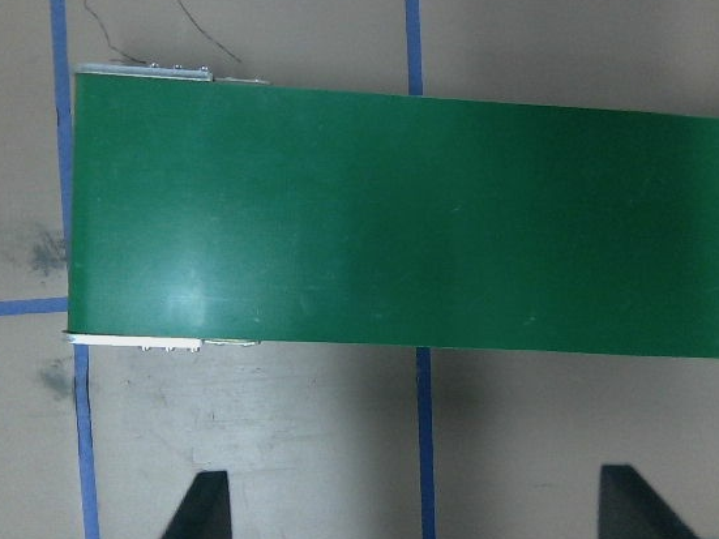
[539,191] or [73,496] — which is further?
[73,496]

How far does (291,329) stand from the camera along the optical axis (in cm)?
36.2

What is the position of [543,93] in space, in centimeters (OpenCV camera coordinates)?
(13.3, -12.7, 43.3)

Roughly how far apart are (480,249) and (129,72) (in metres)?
0.232

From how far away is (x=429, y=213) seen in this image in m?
0.366

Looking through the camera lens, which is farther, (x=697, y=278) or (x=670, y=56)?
(x=670, y=56)

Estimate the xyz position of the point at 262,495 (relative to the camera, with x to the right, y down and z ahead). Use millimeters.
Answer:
(-70, 164, 440)

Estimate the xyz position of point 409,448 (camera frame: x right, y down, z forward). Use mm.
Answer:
(36, 131, 444)

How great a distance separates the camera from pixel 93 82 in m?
0.349

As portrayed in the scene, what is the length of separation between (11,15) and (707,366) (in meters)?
0.559

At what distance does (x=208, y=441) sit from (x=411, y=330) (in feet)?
0.586

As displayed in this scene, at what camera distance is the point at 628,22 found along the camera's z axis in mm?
433

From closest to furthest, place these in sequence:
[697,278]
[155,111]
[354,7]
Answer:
[155,111] → [697,278] → [354,7]

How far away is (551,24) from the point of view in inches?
16.93

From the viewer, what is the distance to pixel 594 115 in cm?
36.8

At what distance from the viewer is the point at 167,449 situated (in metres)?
0.434

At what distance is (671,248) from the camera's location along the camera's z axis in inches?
14.77

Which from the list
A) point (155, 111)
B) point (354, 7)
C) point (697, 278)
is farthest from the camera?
point (354, 7)

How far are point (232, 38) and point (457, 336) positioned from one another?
0.255 m

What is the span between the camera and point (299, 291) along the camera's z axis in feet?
1.189

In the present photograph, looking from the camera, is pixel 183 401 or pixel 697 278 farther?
pixel 183 401

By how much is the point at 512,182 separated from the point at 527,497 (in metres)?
0.241

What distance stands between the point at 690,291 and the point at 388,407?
0.708 feet
